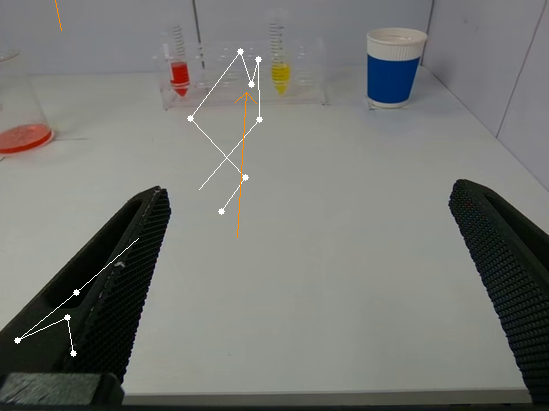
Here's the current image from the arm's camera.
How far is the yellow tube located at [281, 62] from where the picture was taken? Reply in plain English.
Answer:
Around 521 millimetres.
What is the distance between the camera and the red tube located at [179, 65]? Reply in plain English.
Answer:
Close to 528 millimetres.
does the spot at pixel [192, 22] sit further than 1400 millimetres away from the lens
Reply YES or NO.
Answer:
NO.
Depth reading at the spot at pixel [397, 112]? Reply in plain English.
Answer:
It's roughly 513 millimetres from the lens.
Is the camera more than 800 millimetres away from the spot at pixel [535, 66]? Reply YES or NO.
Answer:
NO.
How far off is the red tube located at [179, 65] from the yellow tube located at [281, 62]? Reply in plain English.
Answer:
About 143 millimetres, straight-line.
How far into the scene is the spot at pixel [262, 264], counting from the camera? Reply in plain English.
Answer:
The spot at pixel [262, 264] sits about 296 millimetres away.
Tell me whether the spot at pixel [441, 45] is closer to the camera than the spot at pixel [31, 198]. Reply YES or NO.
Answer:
NO.
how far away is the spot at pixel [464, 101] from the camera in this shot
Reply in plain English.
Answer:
Roughly 521 millimetres from the viewpoint.
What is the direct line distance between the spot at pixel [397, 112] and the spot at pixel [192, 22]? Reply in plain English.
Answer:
I get 385 millimetres.
